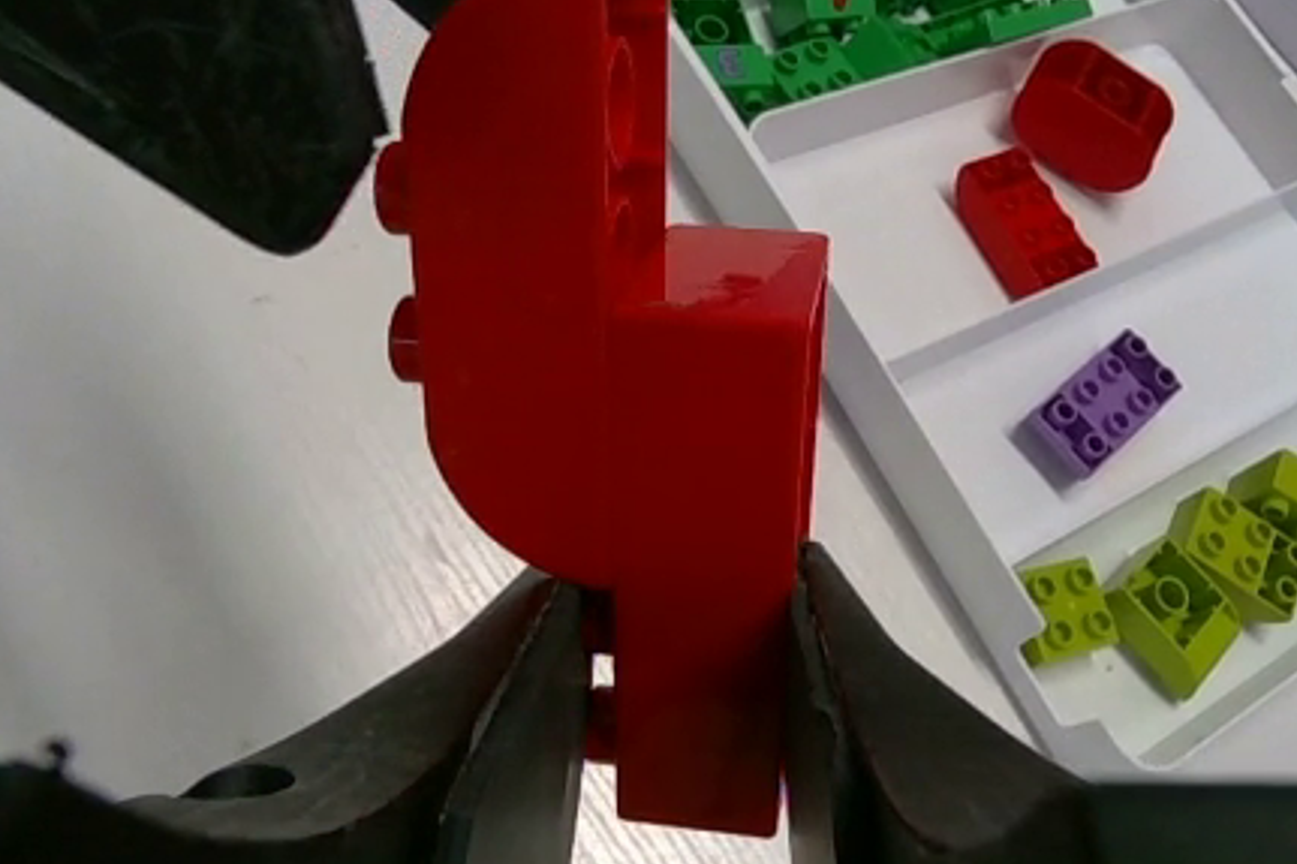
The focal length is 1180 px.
(1) Is it the purple lego seen at column 1114, row 392 or the white tray that's farther from the camera?
[A] the purple lego
[B] the white tray
Solution: B
(2) Quick check: width of the red lego seen at column 1093, row 118?
[A] 11.3 centimeters
[B] 6.0 centimeters
Solution: B
(3) I'd like to know the width of the purple lego seen at column 1114, row 392.
Solution: 3.1 centimeters
(4) Depth to the red lego seen at column 1093, row 118, please.
[A] 47.5 centimeters
[B] 86.3 centimeters
Solution: A
